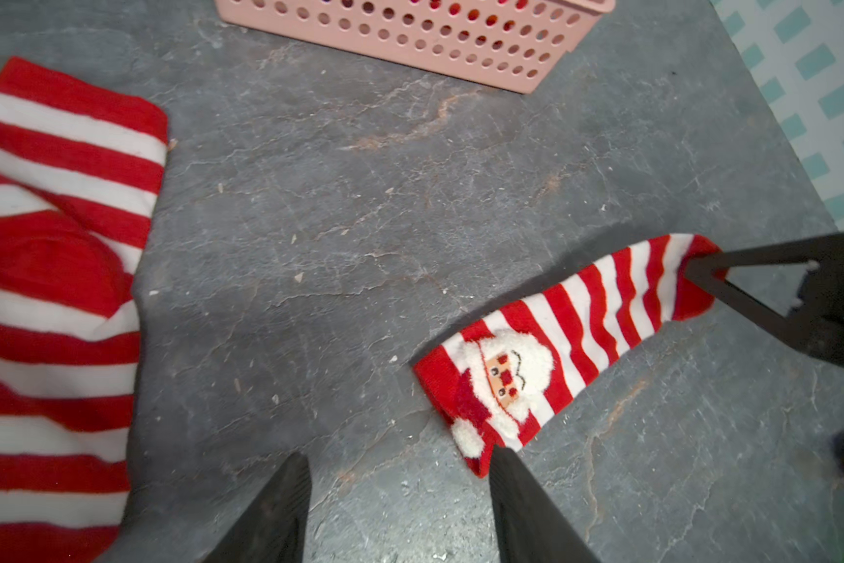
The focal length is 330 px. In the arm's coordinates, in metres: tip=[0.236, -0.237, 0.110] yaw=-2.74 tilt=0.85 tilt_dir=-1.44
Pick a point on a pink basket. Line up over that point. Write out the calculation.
Pink basket: pixel (498, 44)
Spot straight below the gripper: (346, 445)
Offset right in the image ~ 0.102 m
Offset up in the image ~ 0.273 m
Image right, in the arm's axes = (cos(yaw), sin(yaw)) = (cos(-2.74), sin(-2.74)) = (-0.920, -0.391)
Image up, in the arm's axes = (-sin(yaw), cos(yaw)) = (0.391, -0.920)
Move = offset right * image right + offset up * image up = 0.102 * (-0.920, -0.391) + 0.273 * (0.391, -0.920) = (0.013, -0.291) m
Target = tip + move = (0.236, -0.237) + (0.013, -0.291) = (0.249, -0.528) m
Length of the move = sqrt(0.013**2 + (-0.291)**2) = 0.291 m
Lined up already (within 0.02 m)? 0.291 >= 0.02, so no
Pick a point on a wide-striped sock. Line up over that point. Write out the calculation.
Wide-striped sock: pixel (505, 374)
Spot straight below the gripper: (346, 445)
Offset right in the image ~ 0.095 m
Offset up in the image ~ 0.036 m
Image right, in the arm's axes = (cos(yaw), sin(yaw)) = (cos(-2.74), sin(-2.74)) = (-0.920, -0.391)
Image up, in the arm's axes = (-sin(yaw), cos(yaw)) = (0.391, -0.920)
Move = offset right * image right + offset up * image up = 0.095 * (-0.920, -0.391) + 0.036 * (0.391, -0.920) = (-0.073, -0.070) m
Target = tip + move = (0.236, -0.237) + (-0.073, -0.070) = (0.163, -0.307) m
Length of the move = sqrt((-0.073)**2 + (-0.070)**2) = 0.101 m
Lined up already (within 0.02 m)? 0.101 >= 0.02, so no
